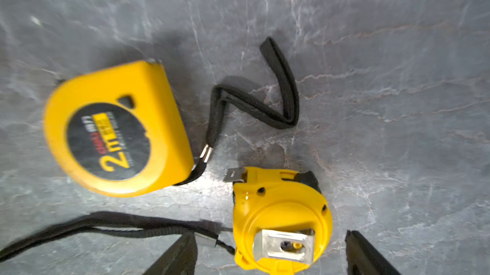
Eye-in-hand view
Tell me how far the end effector's fingertips are from the glossy yellow tape located at (281, 211). Tell me briefly.
Around 0.7 inches, I'd say.
